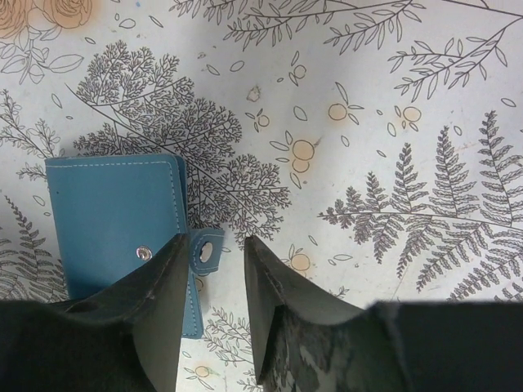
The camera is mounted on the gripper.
Query: Along the gripper's pointing direction, how far is the fingertip plane from the card holder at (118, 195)? Use a full sentence.
Result: The approach depth from the fingertips to the card holder is about 29 millimetres.
Query: For this frame, decide whether the end effector is aligned with the card holder to within 34 millimetres.
Result: no
